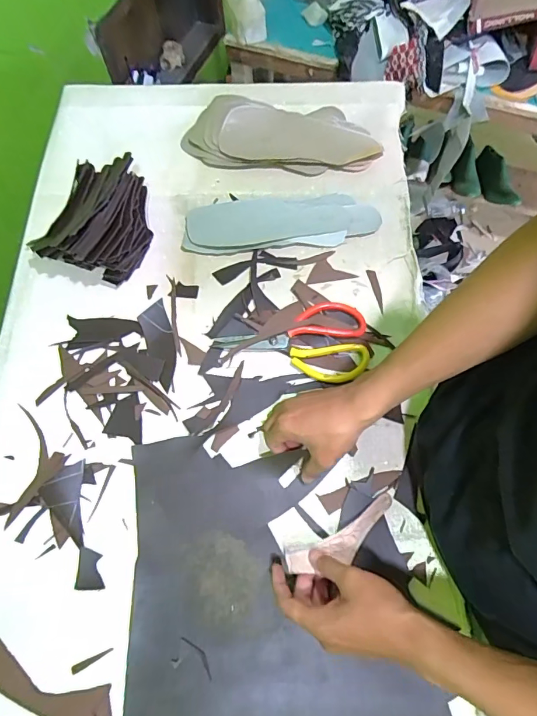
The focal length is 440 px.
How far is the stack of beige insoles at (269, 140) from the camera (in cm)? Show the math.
Edges: (188, 130), (382, 154)
True size ~ 33.1 cm
Size in pixels = sqrt((382 - 188)**2 + (154 - 130)**2) = 195 px
Distance = focal length * true size / size in pixels = 440 * 33.1 / 195 = 74.7 cm
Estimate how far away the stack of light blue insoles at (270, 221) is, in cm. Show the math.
Edges: (185, 229), (381, 217)
True size ~ 30.7 cm
Size in pixels = sqrt((381 - 185)**2 + (229 - 217)**2) = 196 px
Distance = focal length * true size / size in pixels = 440 * 30.7 / 196 = 68.9 cm
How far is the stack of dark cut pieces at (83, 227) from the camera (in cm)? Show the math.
Edges: (128, 152), (61, 261)
True size ~ 18.7 cm
Size in pixels = sqrt((128 - 61)**2 + (261 - 152)**2) = 128 px
Distance = focal length * true size / size in pixels = 440 * 18.7 / 128 = 64.3 cm
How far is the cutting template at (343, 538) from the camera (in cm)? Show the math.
Edges: (285, 563), (391, 502)
True size ~ 13.8 cm
Size in pixels = sqrt((391 - 285)**2 + (563 - 502)**2) = 122 px
Distance = focal length * true size / size in pixels = 440 * 13.8 / 122 = 49.8 cm
